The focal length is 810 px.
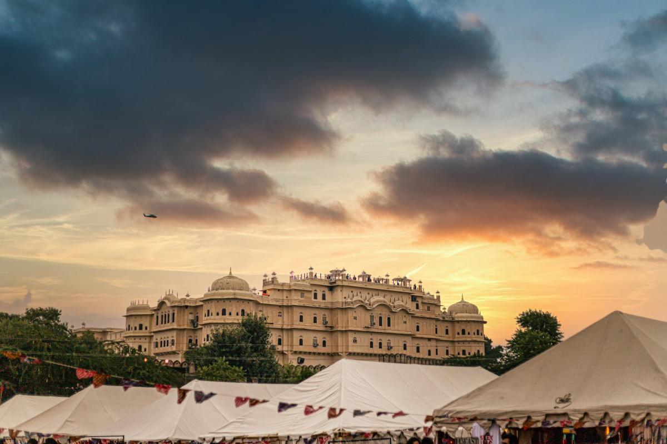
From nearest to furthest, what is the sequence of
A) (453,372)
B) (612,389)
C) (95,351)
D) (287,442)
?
1. (612,389)
2. (287,442)
3. (453,372)
4. (95,351)

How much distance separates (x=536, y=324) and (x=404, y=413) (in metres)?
56.9

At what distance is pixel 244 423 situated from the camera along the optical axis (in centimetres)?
2314

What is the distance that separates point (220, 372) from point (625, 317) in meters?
49.4

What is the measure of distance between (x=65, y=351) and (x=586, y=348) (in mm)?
47007

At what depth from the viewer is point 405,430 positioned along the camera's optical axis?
72.1 ft

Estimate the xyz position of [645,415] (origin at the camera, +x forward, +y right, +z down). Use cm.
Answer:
(1420, 546, 340)

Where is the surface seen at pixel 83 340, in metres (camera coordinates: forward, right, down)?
(71.06, -21.88, 10.42)

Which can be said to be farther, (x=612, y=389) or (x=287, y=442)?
(x=287, y=442)

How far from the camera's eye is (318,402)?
2295 centimetres

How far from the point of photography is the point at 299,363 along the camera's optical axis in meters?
74.3

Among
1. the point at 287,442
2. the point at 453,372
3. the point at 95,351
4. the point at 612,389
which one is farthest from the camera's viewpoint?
the point at 95,351

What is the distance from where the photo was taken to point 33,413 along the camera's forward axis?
108 feet

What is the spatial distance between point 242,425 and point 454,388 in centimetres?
763

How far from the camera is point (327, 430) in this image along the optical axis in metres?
20.8

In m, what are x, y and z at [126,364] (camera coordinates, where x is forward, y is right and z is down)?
(55.97, -14.28, 9.85)

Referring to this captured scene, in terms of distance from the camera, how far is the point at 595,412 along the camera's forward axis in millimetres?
14750

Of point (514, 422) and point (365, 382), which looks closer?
point (514, 422)

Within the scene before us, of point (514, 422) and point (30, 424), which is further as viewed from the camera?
point (30, 424)

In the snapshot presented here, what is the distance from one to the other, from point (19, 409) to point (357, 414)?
17.7m

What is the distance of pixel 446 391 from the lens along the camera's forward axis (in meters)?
26.4

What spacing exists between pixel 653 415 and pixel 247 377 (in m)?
63.6

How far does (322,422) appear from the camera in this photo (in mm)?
21516
